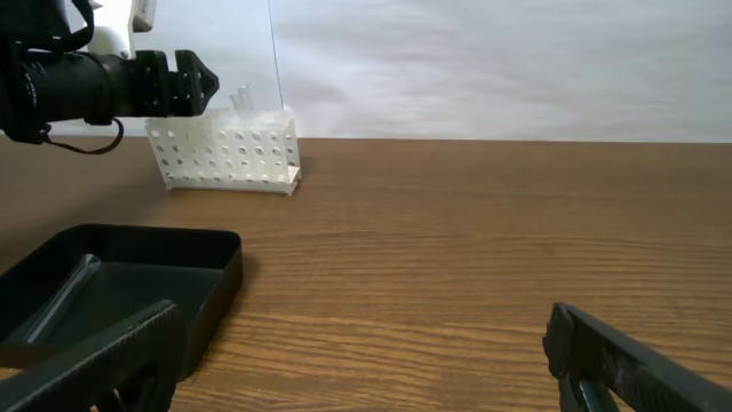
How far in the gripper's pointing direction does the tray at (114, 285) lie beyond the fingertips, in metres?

Something like 0.197 metres.

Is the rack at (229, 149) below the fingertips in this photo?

No.

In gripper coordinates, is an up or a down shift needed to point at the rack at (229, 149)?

Move down.

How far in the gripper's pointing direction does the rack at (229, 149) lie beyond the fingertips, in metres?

Something like 0.364 metres.

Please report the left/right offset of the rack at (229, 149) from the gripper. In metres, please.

Probably 0.173 metres to the left.

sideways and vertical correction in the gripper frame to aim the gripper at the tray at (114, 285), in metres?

You'd move 0.239 metres to the left and 0.155 metres down.

